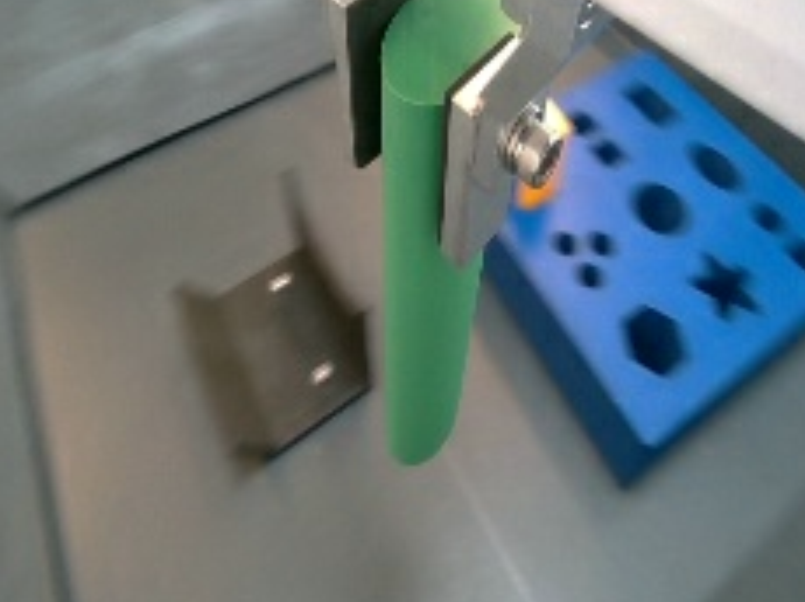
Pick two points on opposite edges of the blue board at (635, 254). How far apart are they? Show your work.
Physical size ~ 23.0 cm
Edges: (536, 343), (753, 150)
Size in the image = sqrt((753 - 536)**2 + (343 - 150)**2) = 290 px
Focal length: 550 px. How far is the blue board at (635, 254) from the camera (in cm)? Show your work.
Distance from the camera = focal length * physical size / size in the image = 550 * 23.0 / 290 = 43.6 cm
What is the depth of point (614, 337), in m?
0.372
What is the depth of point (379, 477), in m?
0.381
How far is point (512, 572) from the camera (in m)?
0.350
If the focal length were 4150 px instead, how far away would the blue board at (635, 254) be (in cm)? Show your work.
Distance from the camera = focal length * physical size / size in the image = 4150 * 23.0 / 290 = 329.1 cm
